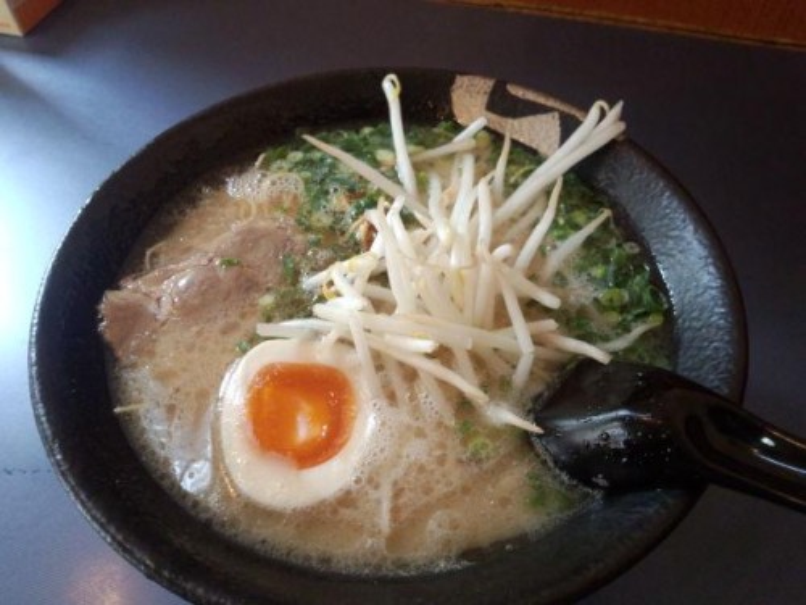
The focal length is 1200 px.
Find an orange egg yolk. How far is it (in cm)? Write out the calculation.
Pixel: (300, 410)
Endpoints: (250, 386), (348, 434)
Size in the image = sqrt((348 - 250)^2 + (434 - 386)^2) = 109 px
Real size ≈ 3.4 cm
Depth = focal length * real size / size in the image = 1200 * 3.4 / 109 = 37.4 cm
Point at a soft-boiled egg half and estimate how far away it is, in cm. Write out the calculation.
Pixel: (294, 421)
Endpoints: (268, 507), (318, 342)
Size in the image = sqrt((318 - 268)^2 + (507 - 342)^2) = 172 px
Real size ≈ 5.3 cm
Depth = focal length * real size / size in the image = 1200 * 5.3 / 172 = 37.0 cm
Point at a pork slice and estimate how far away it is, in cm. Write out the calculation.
Pixel: (197, 286)
Endpoints: (102, 333), (299, 234)
Size in the image = sqrt((299 - 102)^2 + (333 - 234)^2) = 220 px
Real size ≈ 7.4 cm
Depth = focal length * real size / size in the image = 1200 * 7.4 / 220 = 40.4 cm
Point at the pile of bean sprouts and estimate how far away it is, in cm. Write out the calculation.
Pixel: (457, 268)
Endpoints: (369, 381), (598, 104)
Size in the image = sqrt((598 - 369)^2 + (381 - 104)^2) = 359 px
Real size ≈ 11.7 cm
Depth = focal length * real size / size in the image = 1200 * 11.7 / 359 = 39.1 cm
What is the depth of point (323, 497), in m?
0.363
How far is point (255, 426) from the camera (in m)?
0.371
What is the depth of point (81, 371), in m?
0.379
